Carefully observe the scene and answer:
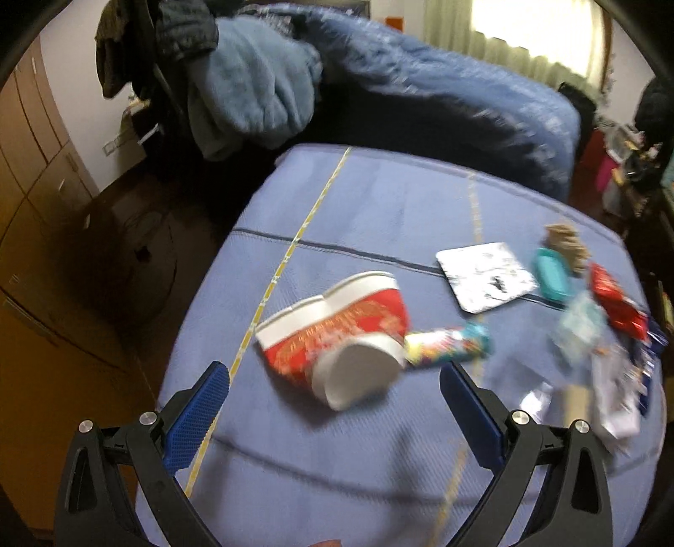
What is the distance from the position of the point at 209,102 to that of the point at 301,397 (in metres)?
0.514

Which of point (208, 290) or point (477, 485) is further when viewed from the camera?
point (208, 290)

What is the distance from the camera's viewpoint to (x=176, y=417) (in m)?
0.066

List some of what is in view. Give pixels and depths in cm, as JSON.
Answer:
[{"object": "colourful wrapper tube", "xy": [449, 345], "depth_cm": 15.6}]

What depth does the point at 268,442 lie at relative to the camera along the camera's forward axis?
0.137 meters

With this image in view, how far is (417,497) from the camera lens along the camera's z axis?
11.3 cm

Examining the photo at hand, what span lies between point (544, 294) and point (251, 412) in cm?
26.1

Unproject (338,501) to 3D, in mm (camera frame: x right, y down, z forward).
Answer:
(3, 127, 115)

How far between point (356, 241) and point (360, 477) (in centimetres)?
18.0

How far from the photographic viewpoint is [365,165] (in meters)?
0.282

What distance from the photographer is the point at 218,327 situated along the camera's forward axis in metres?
0.179

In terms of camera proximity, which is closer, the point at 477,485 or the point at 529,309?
the point at 477,485

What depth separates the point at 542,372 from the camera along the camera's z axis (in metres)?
0.145

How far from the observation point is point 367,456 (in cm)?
13.0

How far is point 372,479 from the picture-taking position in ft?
0.402

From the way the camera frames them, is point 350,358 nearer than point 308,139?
Yes

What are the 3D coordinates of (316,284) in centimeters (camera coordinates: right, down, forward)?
(-1.2, -0.3, 19.6)

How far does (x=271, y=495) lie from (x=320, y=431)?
5.5cm
